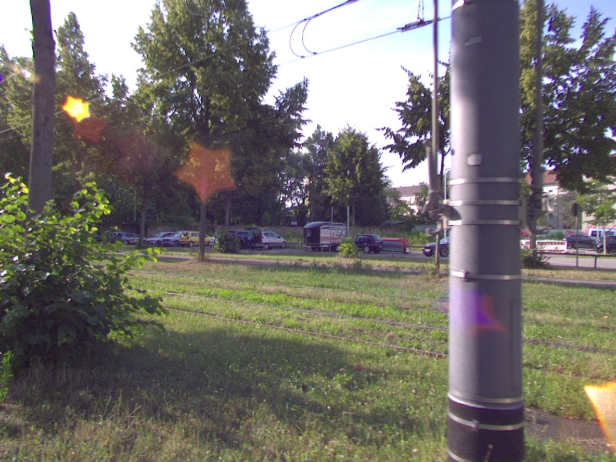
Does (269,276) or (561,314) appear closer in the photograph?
(561,314)

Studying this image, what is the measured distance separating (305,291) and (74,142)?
16.9m

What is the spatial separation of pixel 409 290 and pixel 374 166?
51.1ft

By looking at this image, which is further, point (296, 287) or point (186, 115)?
point (186, 115)

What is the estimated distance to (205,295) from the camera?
11.3 m

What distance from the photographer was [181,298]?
1056cm

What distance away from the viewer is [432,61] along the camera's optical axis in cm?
270

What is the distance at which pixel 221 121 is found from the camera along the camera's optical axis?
1931 cm

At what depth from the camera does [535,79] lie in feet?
7.61

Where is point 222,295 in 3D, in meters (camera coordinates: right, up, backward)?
(-1.86, -1.35, -11.13)

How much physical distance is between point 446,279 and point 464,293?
6.88 ft

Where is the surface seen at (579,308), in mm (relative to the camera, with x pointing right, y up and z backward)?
(4851, -1344, -9797)

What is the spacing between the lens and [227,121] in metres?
21.0

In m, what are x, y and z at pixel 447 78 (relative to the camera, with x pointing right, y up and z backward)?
(0.71, 0.77, -2.73)

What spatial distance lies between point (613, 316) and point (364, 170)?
19.6 meters

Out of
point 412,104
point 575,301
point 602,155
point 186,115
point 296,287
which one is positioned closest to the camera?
point 575,301

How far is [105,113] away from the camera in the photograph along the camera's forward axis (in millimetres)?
26090

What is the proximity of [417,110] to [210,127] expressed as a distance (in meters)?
9.05

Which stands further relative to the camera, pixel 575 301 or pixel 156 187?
pixel 156 187

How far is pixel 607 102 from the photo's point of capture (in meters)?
21.3

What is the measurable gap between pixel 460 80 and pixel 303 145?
59.7ft

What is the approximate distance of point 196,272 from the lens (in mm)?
17684

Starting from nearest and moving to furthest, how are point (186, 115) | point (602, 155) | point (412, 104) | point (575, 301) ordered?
point (575, 301)
point (412, 104)
point (186, 115)
point (602, 155)
